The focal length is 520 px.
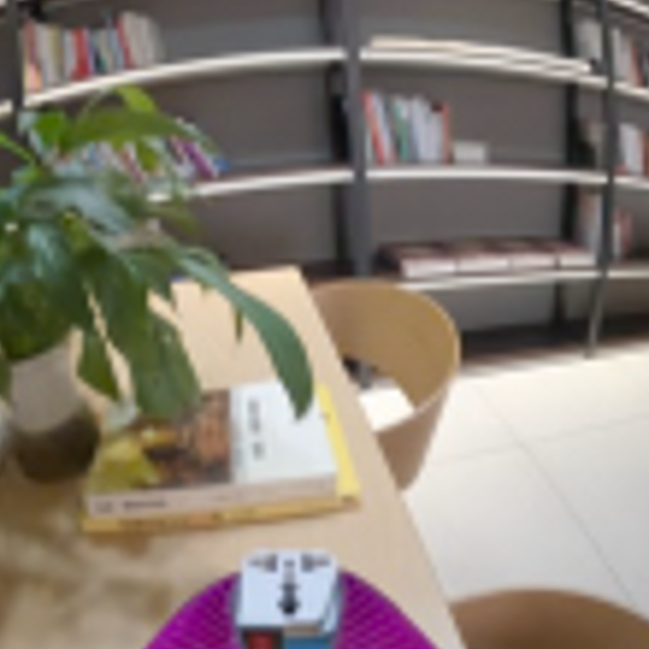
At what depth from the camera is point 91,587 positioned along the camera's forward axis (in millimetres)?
324

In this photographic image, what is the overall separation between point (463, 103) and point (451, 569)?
169.8 centimetres

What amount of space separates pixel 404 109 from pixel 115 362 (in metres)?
1.483

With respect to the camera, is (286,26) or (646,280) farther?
(646,280)

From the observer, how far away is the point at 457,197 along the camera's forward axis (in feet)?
6.822

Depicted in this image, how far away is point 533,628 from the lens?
0.334 m

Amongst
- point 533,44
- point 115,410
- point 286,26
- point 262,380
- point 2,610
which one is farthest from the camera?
point 533,44

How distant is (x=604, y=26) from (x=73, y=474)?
2.203m

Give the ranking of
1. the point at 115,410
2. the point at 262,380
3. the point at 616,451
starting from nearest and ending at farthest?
1. the point at 115,410
2. the point at 262,380
3. the point at 616,451

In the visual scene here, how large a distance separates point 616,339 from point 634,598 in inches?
56.96

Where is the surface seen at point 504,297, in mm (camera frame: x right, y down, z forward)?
(827, -134, 2273)

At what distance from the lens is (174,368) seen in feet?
1.211

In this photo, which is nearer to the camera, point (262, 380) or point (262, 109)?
point (262, 380)

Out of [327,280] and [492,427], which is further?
[327,280]

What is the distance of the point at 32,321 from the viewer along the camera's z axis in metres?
0.309

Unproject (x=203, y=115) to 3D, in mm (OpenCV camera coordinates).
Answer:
(-436, -800, 1801)

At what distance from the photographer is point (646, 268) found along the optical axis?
77.89 inches

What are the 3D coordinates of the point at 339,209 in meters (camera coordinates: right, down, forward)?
(0.064, -0.464, 2.043)

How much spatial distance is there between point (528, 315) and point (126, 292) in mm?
2327

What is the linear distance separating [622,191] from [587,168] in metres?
0.351

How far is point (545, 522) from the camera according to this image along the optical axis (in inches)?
50.33

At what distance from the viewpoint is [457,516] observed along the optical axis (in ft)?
4.369

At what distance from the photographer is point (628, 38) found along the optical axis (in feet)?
5.433
